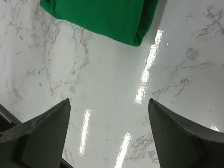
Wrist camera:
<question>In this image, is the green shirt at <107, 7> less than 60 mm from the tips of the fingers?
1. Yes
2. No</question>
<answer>2. No</answer>
